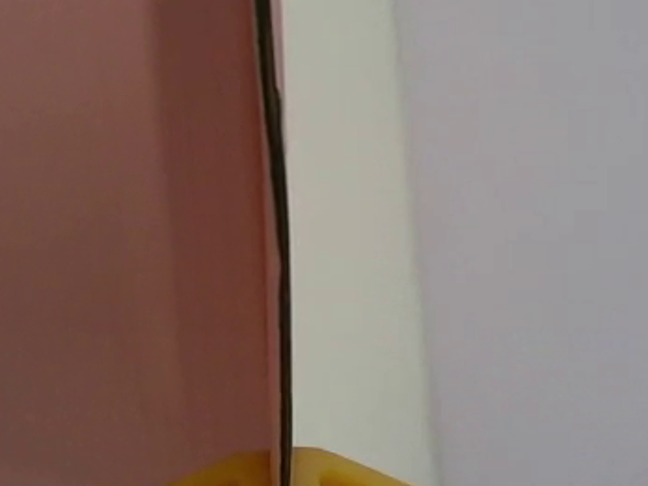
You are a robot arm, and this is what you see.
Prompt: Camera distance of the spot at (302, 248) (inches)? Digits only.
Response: 14

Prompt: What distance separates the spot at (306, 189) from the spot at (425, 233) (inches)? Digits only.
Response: 6

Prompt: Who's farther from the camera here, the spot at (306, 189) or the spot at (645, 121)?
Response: spot at (645, 121)

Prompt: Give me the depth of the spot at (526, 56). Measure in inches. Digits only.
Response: 17

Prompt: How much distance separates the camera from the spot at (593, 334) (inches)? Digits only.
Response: 18

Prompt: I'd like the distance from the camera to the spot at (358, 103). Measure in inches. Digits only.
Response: 16

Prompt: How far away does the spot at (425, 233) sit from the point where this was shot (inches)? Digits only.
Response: 20

